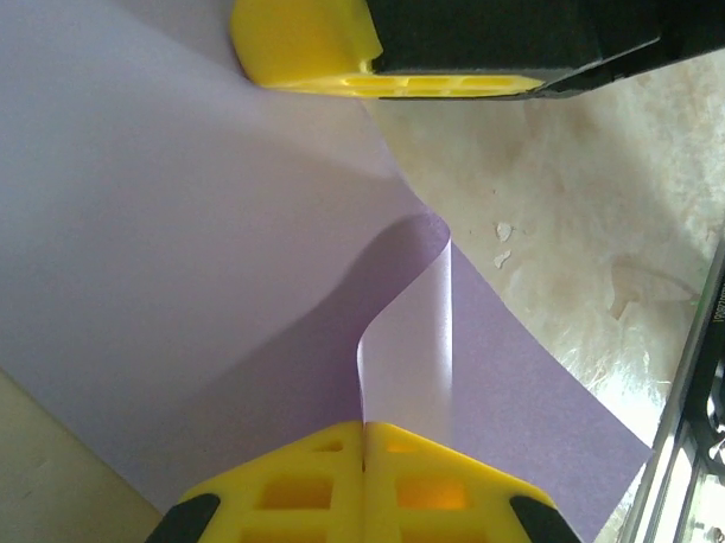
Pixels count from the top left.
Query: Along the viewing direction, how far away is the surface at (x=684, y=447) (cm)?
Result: 25.5 cm.
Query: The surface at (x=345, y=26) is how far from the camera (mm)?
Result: 78 mm.
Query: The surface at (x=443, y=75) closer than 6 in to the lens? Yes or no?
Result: Yes.
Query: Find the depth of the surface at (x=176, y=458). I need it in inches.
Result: 3.5 in.
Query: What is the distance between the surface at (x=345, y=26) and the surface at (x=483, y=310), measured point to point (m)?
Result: 0.084 m.
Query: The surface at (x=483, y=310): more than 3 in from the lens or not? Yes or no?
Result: Yes.
